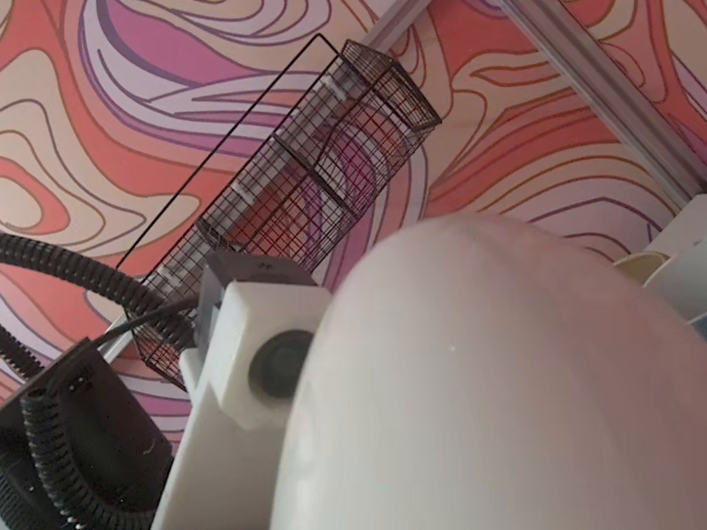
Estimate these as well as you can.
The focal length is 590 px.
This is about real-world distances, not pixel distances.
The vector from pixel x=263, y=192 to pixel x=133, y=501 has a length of 50.0cm.
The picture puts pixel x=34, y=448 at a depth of 19.4cm.
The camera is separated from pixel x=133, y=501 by 21.0cm.
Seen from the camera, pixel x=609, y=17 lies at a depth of 67.4cm.
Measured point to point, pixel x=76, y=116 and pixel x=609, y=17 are 61.1cm apart.
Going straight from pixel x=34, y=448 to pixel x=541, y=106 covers 68.9cm.
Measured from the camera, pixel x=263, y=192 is 68.2cm away.
